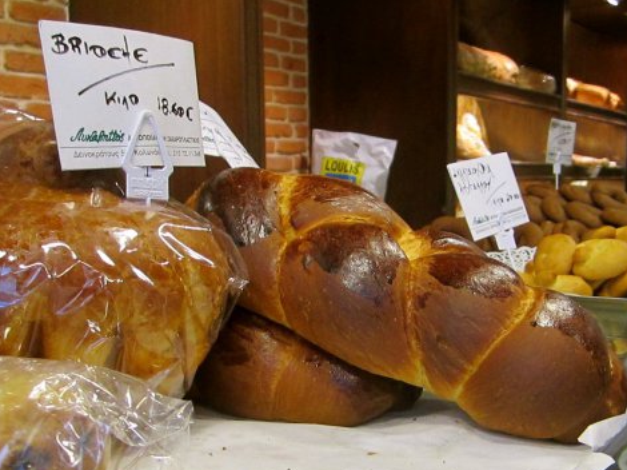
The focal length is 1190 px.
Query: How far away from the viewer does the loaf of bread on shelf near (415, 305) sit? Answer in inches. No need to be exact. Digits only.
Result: 32
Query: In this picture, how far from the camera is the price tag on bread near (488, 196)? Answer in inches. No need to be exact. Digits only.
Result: 48
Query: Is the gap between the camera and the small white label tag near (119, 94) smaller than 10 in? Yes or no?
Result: No.
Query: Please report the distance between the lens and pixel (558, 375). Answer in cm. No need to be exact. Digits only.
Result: 81
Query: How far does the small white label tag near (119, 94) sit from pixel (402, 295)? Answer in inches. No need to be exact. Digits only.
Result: 10
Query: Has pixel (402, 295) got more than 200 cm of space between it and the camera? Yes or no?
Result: No.
